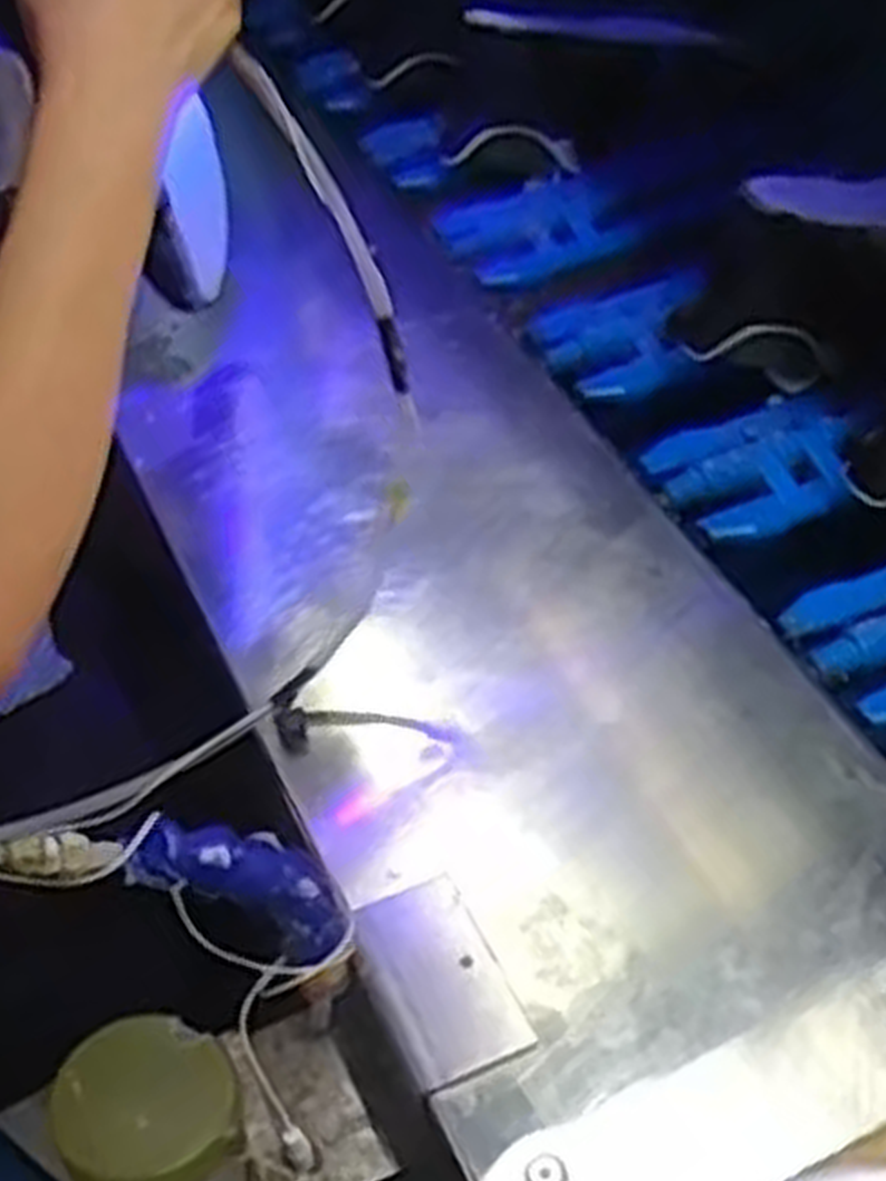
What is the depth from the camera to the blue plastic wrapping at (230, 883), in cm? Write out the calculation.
Edges: (142, 826), (348, 937)
Real size across the line of sight ~ 8.5 cm
Size in the image = sqrt((348 - 142)**2 + (937 - 826)**2) = 234 px
Focal length ~ 1410 px
Depth = focal length * real size / size in the image = 1410 * 8.5 / 234 = 51.2 cm
